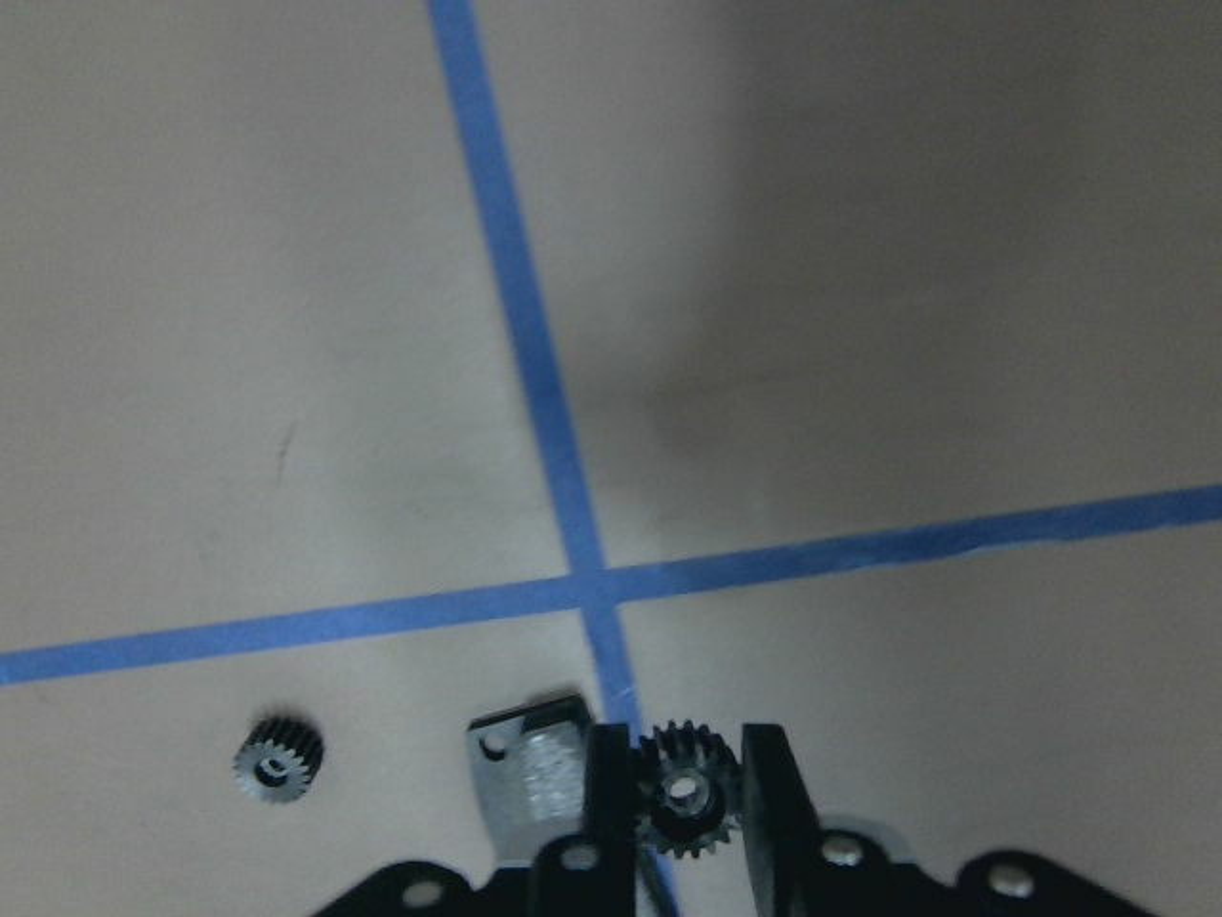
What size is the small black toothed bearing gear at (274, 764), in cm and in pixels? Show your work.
Physical span ≈ 2.4 cm
Endpoints: (259, 797), (297, 720)
Span in the image = √((297 - 259)² + (797 - 720)²) = 86 px
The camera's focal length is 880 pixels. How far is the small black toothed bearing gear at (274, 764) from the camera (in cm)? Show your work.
Depth = focal length · physical span / span in the image = 880 · 2.4 / 86 = 24.6 cm
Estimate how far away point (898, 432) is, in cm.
20.7
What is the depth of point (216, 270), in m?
0.201
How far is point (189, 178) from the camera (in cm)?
19.5
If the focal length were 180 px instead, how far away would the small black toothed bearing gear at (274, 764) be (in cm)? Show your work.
Depth = focal length · physical span / span in the image = 180 · 2.4 / 86 = 5.0 cm
